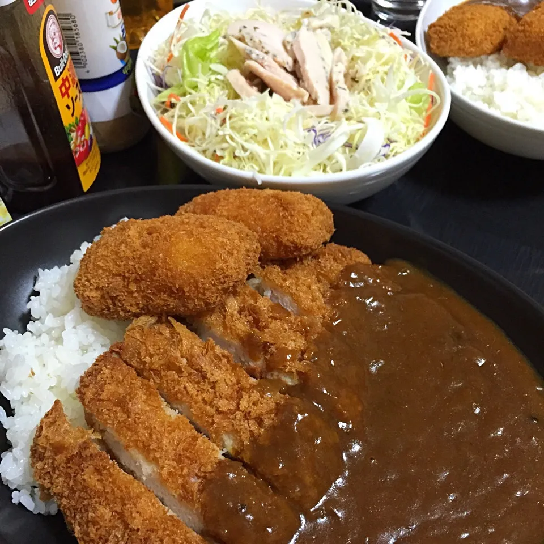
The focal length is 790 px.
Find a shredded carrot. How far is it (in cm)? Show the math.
Location: (430, 101)
Edge pixels: (425, 128), (432, 72)
Apparent size = sqrt((432 - 425)^2 + (128 - 72)^2) = 56 px
Real size ≈ 3.4 cm
Depth = focal length * real size / apparent size = 790 * 3.4 / 56 = 48.0 cm
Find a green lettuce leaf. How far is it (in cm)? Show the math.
Location: (198, 56)
Edge pixels: (185, 85), (217, 29)
Apparent size = sqrt((217 - 185)^2 + (85 - 29)^2) = 64 px
Real size ≈ 3.8 cm
Depth = focal length * real size / apparent size = 790 * 3.8 / 64 = 46.9 cm
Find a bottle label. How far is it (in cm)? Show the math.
Location: (68, 98)
Edge pixels: (46, 8), (92, 182)
Apparent size = sqrt((92 - 46)^2 + (182 - 8)^2) = 180 px
Real size ≈ 9.2 cm
Depth = focal length * real size / apparent size = 790 * 9.2 / 180 = 40.4 cm
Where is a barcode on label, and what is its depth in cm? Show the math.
Location: (72, 39)
Edge pixels: (64, 13), (82, 68)
Apparent size = sqrt((82 - 64)^2 + (68 - 13)^2) = 58 px
Real size ≈ 3.1 cm
Depth = focal length * real size / apparent size = 790 * 3.1 / 58 = 42.2 cm
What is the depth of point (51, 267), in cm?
40.1
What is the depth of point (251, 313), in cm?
37.0
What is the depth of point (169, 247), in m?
0.363
